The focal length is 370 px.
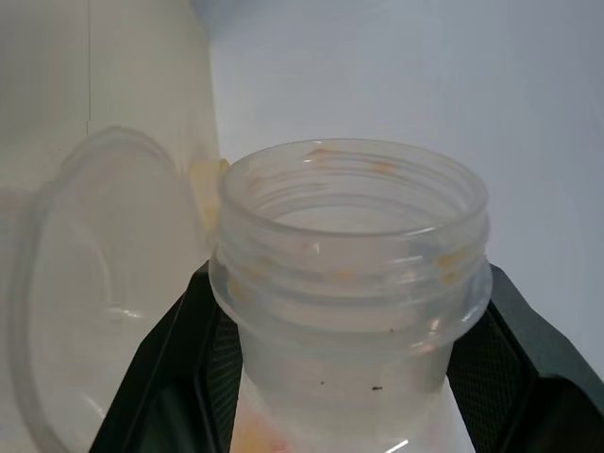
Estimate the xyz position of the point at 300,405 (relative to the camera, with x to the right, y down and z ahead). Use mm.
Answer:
(1, 38, 80)

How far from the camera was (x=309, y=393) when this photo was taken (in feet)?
0.248

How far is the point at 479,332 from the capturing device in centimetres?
6.9

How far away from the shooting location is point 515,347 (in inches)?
2.41

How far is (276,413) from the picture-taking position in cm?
8.6

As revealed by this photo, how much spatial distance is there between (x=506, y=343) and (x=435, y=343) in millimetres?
11

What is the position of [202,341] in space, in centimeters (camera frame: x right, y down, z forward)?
(-1.6, 1.9, 6.3)

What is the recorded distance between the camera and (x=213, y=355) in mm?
63

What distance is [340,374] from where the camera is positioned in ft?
0.227

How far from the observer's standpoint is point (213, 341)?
6.4 centimetres

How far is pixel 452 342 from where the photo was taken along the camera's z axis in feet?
0.234

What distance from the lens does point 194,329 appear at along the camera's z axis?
0.213 ft

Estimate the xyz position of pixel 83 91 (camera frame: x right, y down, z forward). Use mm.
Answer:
(-196, -126, 342)
